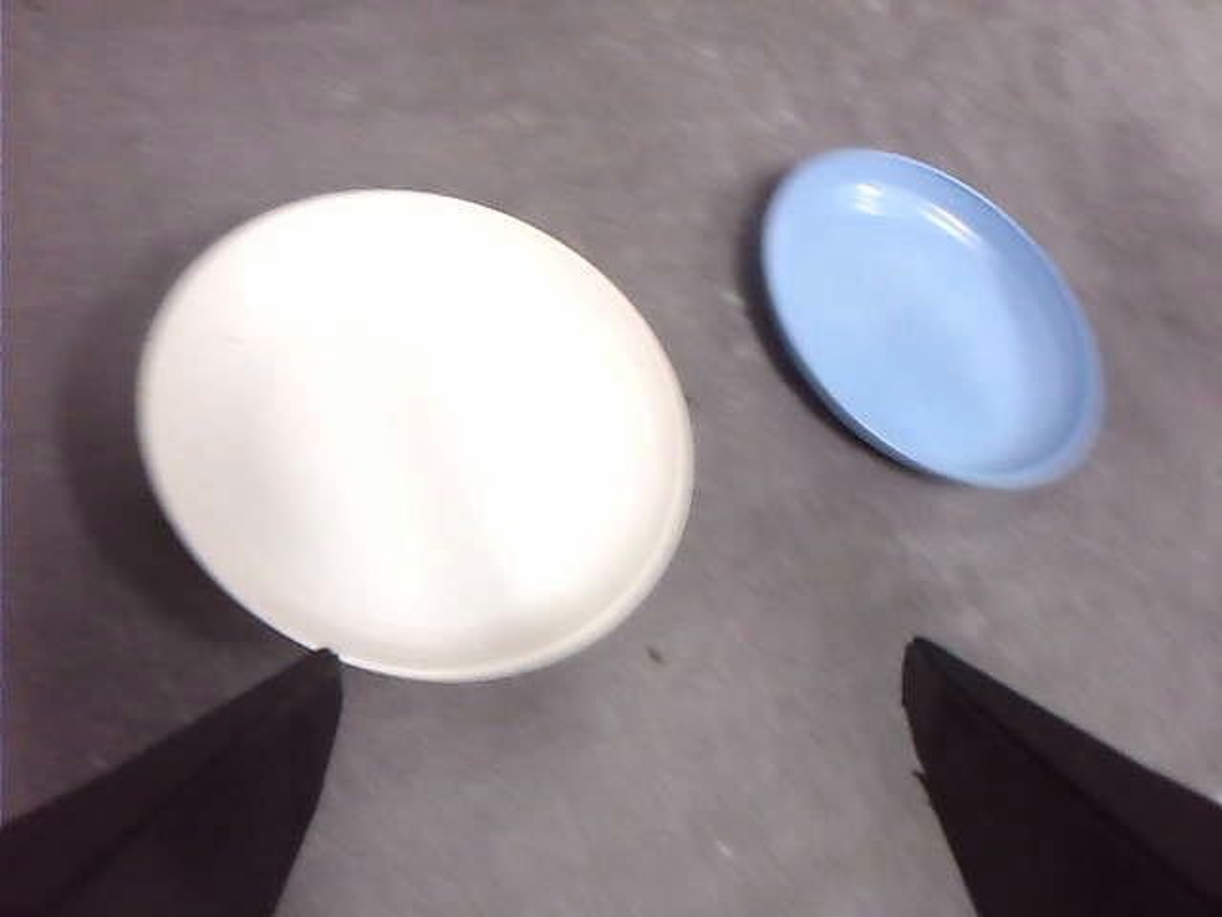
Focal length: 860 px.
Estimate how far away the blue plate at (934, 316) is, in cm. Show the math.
True size ≈ 21.0 cm
Opposite edges: (784, 178), (1073, 467)
Size in pixels = sqrt((1073 - 784)^2 + (467 - 178)^2) = 409 px
Distance = focal length * true size / size in pixels = 860 * 21.0 / 409 = 44.2 cm
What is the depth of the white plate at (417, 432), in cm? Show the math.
True size ≈ 20.9 cm
Opposite edges: (151, 329), (680, 540)
Size in pixels = sqrt((680 - 151)^2 + (540 - 329)^2) = 570 px
Distance = focal length * true size / size in pixels = 860 * 20.9 / 570 = 31.5 cm
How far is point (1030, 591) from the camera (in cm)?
43.1
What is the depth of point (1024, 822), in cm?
9.1
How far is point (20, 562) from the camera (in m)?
0.282
